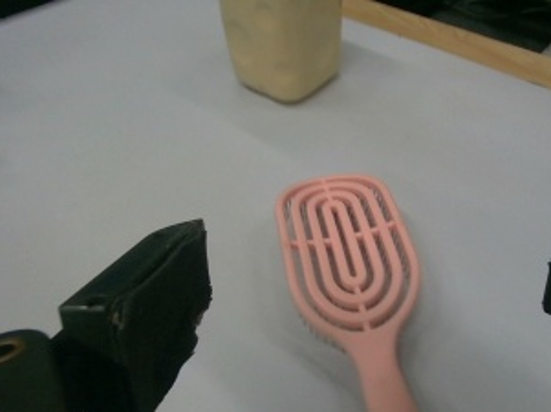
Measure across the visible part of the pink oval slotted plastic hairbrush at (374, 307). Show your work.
True size ≈ 5.6 cm
Edge pixels: (308, 321), (414, 299)
Size in the image = √((414 - 308)² + (321 - 299)²) = 108 px
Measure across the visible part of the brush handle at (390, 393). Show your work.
True size ≈ 2.1 cm
Edge pixels: (364, 400), (407, 389)
Size in the image = √((407 - 364)² + (400 - 389)²) = 44 px
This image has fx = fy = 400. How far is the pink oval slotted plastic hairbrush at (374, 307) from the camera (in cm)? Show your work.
Distance = focal length × true size / size in the image = 400 × 5.6 / 108 = 20.7 cm
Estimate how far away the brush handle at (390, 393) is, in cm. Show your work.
Distance = focal length × true size / size in the image = 400 × 2.1 / 44 = 19.1 cm
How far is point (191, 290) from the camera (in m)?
0.083
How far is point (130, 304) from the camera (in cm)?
6.3
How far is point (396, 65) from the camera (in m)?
0.404
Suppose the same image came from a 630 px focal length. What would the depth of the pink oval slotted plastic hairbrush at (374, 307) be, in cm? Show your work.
Distance = focal length × true size / size in the image = 630 × 5.6 / 108 = 32.7 cm
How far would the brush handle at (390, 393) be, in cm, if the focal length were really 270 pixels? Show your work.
Distance = focal length × true size / size in the image = 270 × 2.1 / 44 = 12.9 cm
